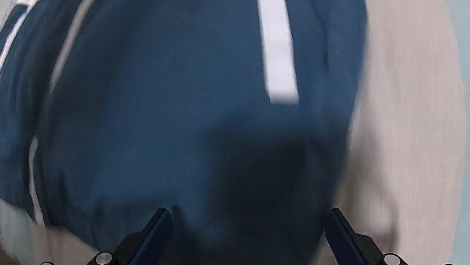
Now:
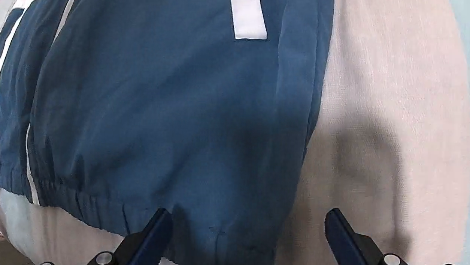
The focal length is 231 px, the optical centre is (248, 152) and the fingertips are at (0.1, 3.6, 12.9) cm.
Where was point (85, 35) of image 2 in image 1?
[99, 56]
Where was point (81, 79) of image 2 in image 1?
[97, 108]
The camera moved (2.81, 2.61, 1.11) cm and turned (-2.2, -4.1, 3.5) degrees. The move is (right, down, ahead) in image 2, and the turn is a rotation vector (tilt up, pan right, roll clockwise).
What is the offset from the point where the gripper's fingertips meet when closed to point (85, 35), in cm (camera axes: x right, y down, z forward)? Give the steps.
Same point in image 1: (99, 56)
Lens distortion: too large to triangulate
Depth ≈ 14.7 cm
Right of the camera ≈ -14.6 cm
Down from the camera ≈ -10.4 cm
From the fingertips = (right, down, depth) − fingertips = (-14.6, -10.4, 14.7) − (0.1, 3.6, 12.9) = (-14.7, -14.0, 1.8) cm
Would closing now pinch that exact spot? no
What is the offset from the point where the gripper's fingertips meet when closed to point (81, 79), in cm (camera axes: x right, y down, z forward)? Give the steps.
Same point in image 1: (97, 108)
Lens distortion: too large to triangulate
Depth ≈ 14.7 cm
Right of the camera ≈ -13.9 cm
Down from the camera ≈ -6.0 cm
From the fingertips = (right, down, depth) − fingertips = (-13.9, -6.0, 14.7) − (0.1, 3.6, 12.9) = (-14.0, -9.6, 1.8) cm
Would closing now pinch that exact spot? no
